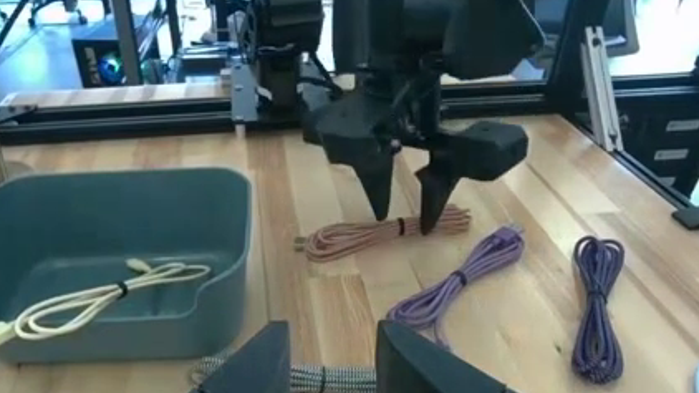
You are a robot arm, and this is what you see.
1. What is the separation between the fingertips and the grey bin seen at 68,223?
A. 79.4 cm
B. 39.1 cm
B.
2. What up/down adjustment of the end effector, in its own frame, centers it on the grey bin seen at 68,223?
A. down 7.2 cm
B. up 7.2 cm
A.
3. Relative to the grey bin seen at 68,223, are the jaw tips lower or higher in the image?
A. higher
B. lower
B.
